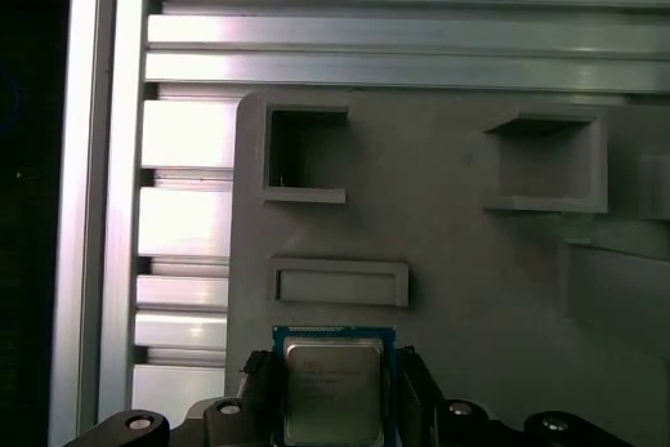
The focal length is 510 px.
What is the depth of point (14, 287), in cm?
109.3
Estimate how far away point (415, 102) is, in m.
0.22
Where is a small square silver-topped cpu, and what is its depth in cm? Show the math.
Location: (335, 375)
Endpoints: (333, 339), (333, 446)
Size in the image = 446 - 339 = 107 px
Actual size ≈ 3.0 cm
Distance = focal length × actual size / size in the image = 510 × 3.0 / 107 = 14.3 cm
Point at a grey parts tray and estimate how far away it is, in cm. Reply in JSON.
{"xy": [441, 215], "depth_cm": 22.0}
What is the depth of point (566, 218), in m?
0.22
